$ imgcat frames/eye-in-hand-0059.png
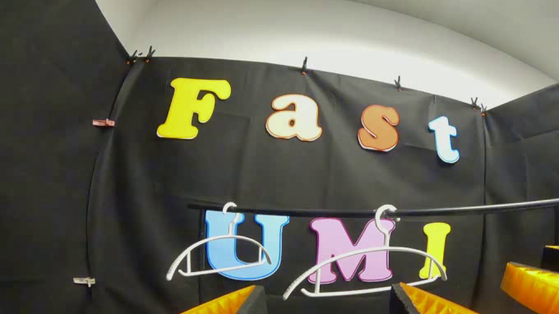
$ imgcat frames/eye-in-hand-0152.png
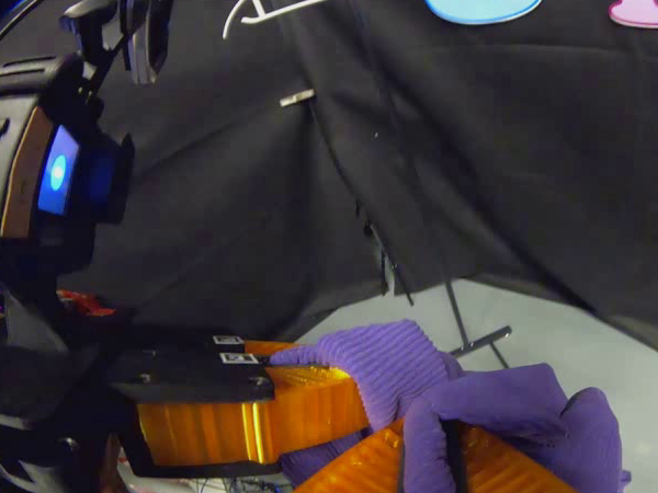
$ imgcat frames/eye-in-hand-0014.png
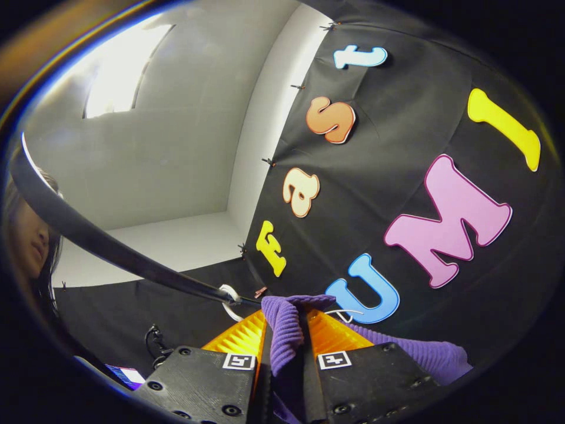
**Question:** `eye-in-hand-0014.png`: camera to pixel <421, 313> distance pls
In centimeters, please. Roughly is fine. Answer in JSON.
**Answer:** {"answer_cm": 38}

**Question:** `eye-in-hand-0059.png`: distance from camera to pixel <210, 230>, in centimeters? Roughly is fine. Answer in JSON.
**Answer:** {"answer_cm": 96}

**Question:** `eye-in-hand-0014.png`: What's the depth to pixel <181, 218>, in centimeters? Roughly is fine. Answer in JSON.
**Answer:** {"answer_cm": 230}

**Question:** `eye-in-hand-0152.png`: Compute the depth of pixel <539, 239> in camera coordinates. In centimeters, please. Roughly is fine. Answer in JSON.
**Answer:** {"answer_cm": 72}

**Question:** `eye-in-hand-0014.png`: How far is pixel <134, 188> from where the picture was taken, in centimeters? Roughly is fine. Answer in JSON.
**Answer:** {"answer_cm": 161}

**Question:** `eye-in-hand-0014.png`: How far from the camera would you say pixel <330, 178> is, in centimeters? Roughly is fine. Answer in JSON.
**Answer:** {"answer_cm": 68}

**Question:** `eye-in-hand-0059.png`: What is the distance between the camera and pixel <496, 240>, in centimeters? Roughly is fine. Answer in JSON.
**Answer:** {"answer_cm": 87}

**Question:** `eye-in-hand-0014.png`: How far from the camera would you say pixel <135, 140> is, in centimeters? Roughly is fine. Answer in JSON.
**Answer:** {"answer_cm": 128}

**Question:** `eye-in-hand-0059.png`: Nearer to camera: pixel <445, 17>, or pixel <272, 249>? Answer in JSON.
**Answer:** {"answer": "pixel <272, 249>"}

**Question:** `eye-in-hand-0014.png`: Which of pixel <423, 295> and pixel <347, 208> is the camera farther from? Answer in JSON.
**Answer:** {"answer": "pixel <347, 208>"}

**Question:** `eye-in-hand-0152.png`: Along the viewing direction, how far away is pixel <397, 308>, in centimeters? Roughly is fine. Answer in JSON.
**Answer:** {"answer_cm": 102}

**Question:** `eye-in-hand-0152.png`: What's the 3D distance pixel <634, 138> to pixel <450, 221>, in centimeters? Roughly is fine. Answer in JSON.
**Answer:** {"answer_cm": 57}

